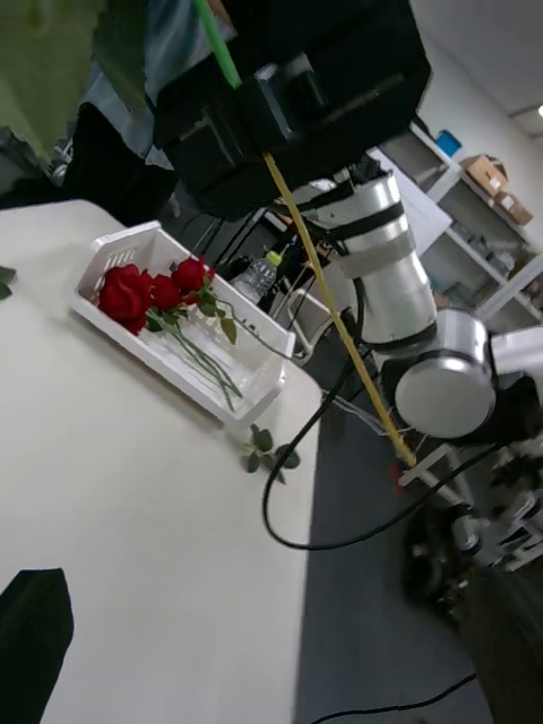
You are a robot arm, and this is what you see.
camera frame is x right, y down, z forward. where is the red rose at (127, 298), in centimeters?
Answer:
-22.1, -10.0, 69.1
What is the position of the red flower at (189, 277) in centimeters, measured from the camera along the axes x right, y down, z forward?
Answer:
-14.8, -15.7, 82.4
